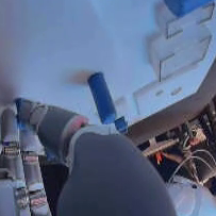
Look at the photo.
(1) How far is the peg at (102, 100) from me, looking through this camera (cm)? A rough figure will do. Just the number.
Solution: 14
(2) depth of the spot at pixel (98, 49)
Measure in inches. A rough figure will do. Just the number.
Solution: 5
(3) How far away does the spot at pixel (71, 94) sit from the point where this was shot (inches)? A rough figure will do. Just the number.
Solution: 6
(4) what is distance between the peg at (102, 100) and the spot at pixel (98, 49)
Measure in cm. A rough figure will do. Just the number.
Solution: 4
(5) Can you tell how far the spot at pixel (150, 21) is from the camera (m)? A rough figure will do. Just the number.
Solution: 0.13
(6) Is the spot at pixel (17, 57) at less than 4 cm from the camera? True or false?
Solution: false
